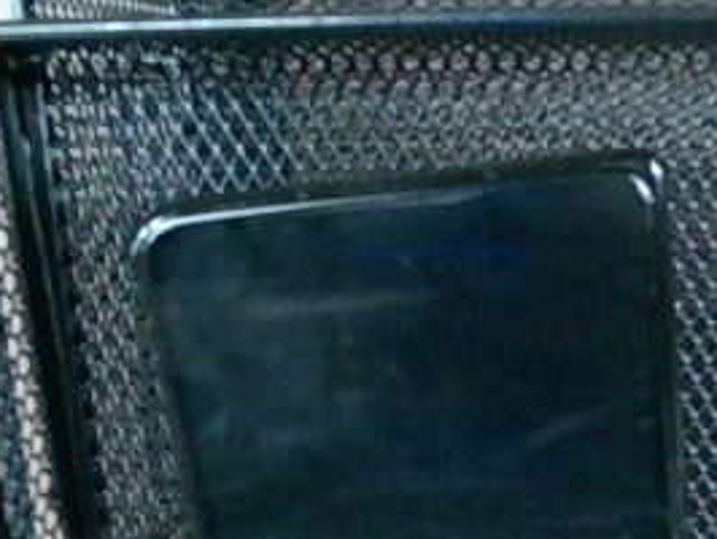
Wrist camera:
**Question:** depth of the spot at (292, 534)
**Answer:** 150 millimeters

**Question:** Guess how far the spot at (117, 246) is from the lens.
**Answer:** 172 millimeters

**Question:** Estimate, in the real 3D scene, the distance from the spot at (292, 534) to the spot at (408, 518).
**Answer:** 17 millimeters

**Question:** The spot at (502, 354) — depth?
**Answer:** 141 millimeters

